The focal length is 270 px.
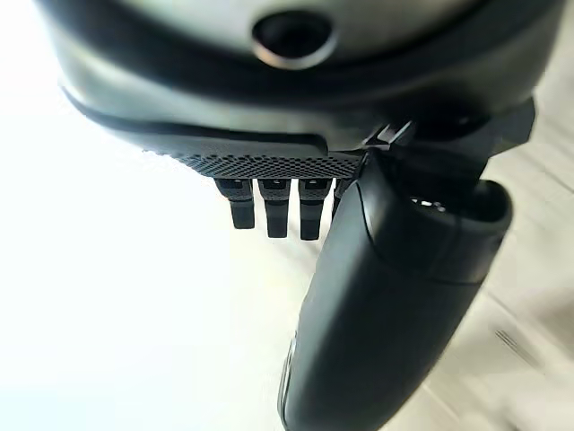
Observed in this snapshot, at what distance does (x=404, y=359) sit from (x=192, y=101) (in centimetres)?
7.4

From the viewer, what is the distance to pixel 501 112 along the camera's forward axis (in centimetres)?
5.1

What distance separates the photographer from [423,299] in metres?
0.058

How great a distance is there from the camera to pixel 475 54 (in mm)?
42

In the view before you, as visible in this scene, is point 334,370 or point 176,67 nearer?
point 176,67

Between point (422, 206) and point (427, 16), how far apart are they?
31mm

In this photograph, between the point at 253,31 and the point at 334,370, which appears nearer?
the point at 253,31

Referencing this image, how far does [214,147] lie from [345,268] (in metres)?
0.043

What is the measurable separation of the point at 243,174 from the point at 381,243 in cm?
5.6

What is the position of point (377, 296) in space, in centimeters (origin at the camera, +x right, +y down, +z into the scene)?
(1.7, 1.6, 6.1)

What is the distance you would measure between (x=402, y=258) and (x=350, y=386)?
4.3 centimetres

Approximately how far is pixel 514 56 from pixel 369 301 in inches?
2.02

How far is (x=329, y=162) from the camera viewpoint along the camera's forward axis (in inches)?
2.97

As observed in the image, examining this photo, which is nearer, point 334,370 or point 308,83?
point 308,83

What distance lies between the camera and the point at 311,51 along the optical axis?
0.146 feet

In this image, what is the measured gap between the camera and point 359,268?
0.197 feet

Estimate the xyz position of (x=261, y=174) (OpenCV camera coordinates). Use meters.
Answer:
(-0.013, -0.017, 0.092)

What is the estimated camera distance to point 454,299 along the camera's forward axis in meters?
0.058

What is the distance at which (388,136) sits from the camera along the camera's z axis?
57 millimetres

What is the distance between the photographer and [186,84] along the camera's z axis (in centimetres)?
4.8

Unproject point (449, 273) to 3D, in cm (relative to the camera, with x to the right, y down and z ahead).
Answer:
(3.0, 1.0, 5.5)
